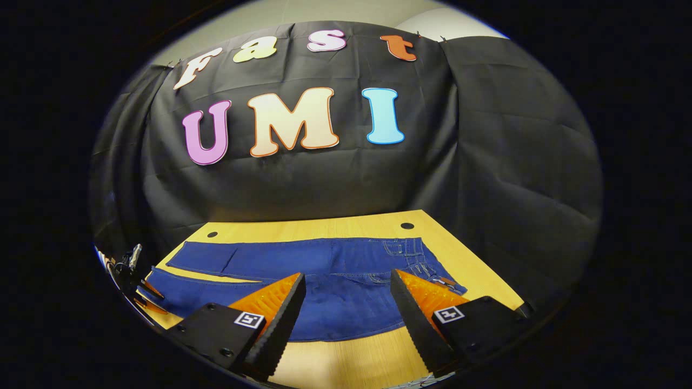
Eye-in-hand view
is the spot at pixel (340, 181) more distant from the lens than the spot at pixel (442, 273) yes
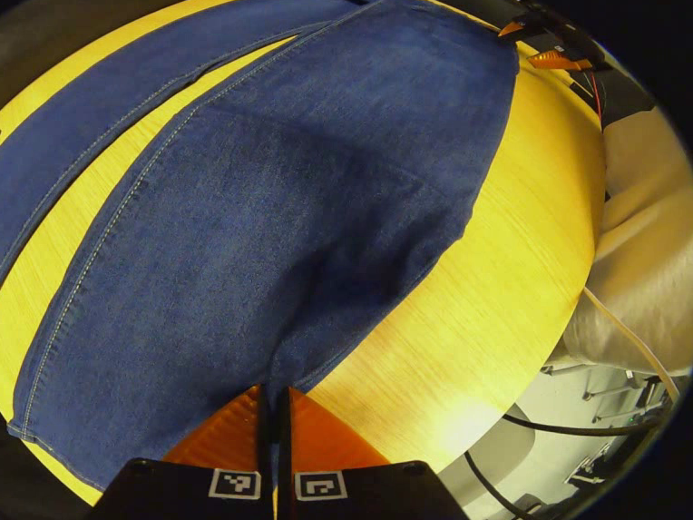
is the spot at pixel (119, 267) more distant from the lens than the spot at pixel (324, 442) yes
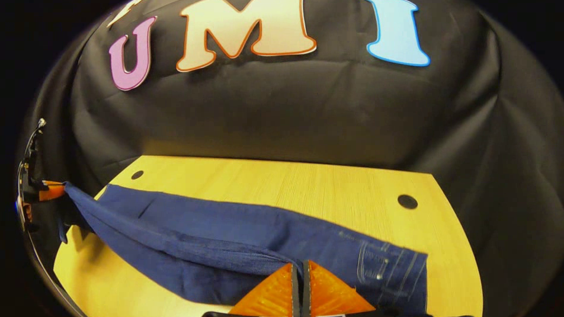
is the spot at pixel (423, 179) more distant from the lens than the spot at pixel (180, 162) no
